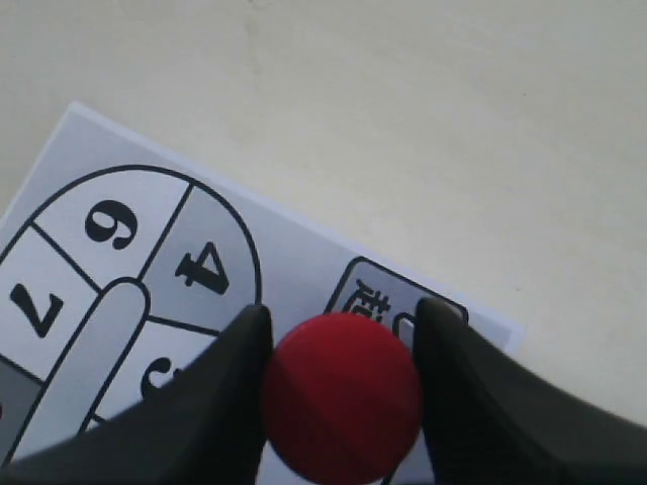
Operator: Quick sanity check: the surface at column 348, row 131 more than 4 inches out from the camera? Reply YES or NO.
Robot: YES
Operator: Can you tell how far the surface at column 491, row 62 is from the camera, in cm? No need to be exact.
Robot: The depth is 21 centimeters.
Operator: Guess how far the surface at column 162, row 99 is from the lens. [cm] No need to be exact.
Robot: That's 22 centimeters.
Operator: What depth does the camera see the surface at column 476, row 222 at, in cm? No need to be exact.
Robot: Estimated at 19 centimeters.
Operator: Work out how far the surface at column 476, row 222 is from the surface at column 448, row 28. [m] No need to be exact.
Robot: It's about 0.08 meters.
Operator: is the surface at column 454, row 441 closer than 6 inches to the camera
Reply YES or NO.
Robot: YES
